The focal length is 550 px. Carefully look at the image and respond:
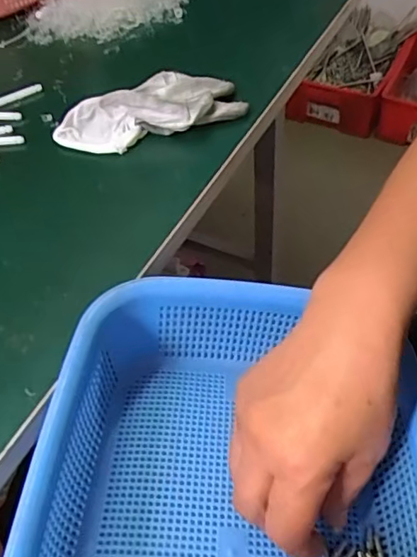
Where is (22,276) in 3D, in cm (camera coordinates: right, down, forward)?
(-12.5, -0.1, 37.6)

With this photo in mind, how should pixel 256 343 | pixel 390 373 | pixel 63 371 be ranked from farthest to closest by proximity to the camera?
1. pixel 256 343
2. pixel 63 371
3. pixel 390 373

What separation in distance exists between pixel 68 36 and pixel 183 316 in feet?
1.194

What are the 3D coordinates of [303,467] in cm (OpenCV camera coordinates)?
(4.6, 9.0, 26.6)

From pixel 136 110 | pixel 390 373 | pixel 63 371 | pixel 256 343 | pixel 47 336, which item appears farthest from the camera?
pixel 136 110

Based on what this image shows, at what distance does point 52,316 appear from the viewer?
13.85 inches

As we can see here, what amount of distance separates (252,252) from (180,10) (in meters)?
0.613

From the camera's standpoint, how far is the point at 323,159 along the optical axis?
1.480 metres

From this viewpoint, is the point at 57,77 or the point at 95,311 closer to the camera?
the point at 95,311

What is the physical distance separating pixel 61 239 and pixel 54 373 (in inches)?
4.54

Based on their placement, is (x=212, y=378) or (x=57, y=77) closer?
(x=212, y=378)

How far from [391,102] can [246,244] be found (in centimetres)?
68.4

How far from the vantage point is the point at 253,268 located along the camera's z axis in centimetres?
116.2

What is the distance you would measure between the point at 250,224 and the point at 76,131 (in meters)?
0.654

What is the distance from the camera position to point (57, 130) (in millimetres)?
455

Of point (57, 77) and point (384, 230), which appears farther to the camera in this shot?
point (57, 77)

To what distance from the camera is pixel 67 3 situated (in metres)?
0.580

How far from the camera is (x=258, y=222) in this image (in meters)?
1.081

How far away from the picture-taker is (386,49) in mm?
1567

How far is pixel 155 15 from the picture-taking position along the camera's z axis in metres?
0.575

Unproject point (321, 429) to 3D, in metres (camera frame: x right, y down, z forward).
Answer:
(0.055, 0.073, 0.269)

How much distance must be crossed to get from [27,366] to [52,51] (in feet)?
1.200

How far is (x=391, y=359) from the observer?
0.907 feet
